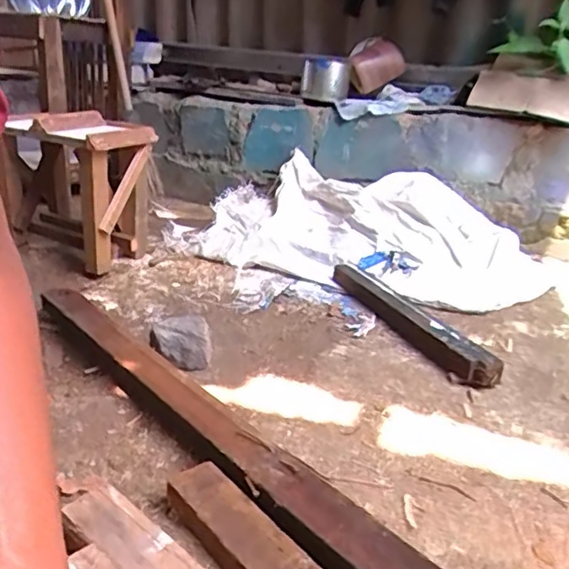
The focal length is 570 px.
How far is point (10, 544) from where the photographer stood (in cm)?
28.3

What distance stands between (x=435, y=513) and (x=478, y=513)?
5.3 centimetres

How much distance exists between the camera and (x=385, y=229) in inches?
54.70

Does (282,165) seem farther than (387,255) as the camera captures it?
Yes

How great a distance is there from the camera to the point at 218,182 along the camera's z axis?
184.5 cm

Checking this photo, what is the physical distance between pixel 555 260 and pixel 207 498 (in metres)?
1.334

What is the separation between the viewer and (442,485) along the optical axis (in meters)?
0.733

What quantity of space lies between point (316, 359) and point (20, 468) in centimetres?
71.2

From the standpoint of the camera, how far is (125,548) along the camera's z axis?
56.7 centimetres

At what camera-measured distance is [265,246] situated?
1400mm

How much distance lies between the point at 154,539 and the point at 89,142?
0.858 metres

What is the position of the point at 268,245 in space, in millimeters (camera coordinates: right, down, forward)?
(-40, -96, 1397)

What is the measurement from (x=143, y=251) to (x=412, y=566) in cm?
105.8

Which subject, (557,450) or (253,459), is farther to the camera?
(557,450)

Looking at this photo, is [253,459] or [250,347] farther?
[250,347]

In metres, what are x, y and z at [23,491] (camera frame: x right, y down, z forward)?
(-0.140, 0.111, 0.308)

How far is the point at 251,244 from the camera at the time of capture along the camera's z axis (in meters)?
1.413

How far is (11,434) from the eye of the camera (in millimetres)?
323

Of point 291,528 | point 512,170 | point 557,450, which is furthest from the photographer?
point 512,170

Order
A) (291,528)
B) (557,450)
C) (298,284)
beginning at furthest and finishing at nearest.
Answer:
(298,284) → (557,450) → (291,528)

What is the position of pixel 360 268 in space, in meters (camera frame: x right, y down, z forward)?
(0.175, -0.036, 1.328)

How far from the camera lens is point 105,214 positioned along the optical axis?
1.267m

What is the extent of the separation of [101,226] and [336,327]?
0.567 meters
